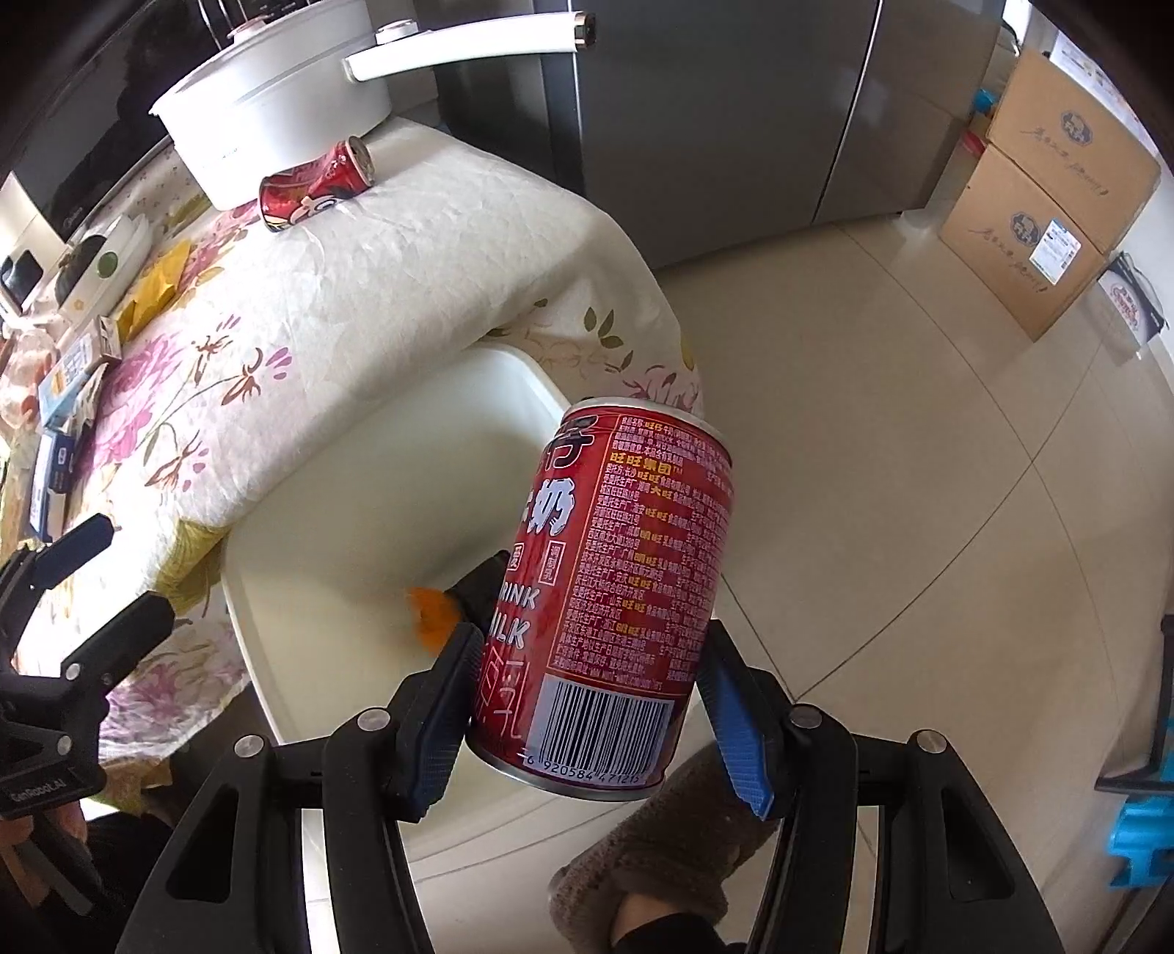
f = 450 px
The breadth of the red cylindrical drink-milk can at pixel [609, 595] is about 5 centimeters.
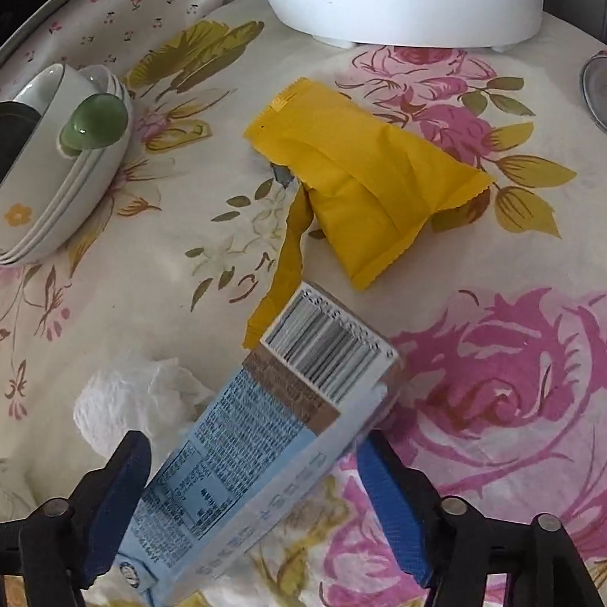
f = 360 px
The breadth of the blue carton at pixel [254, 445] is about 4 centimeters.
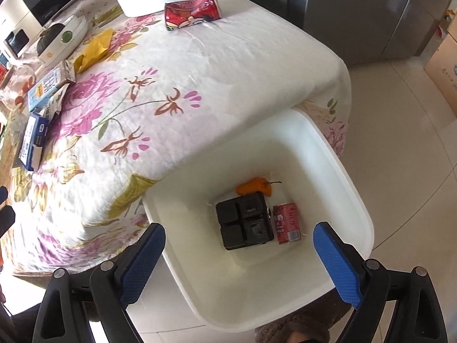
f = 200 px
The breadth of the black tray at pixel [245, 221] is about 11 centimeters.
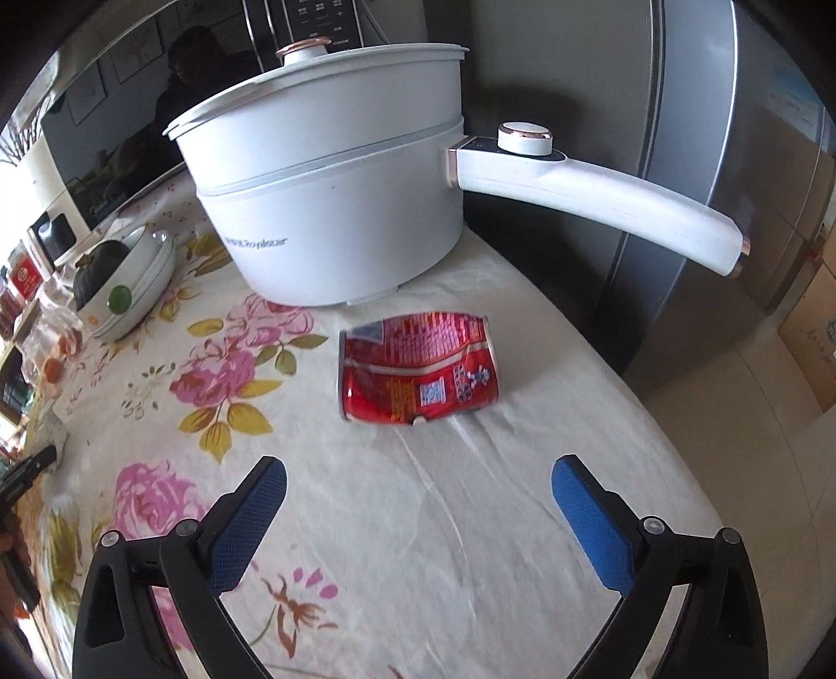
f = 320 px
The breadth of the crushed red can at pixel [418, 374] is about 8 centimeters.
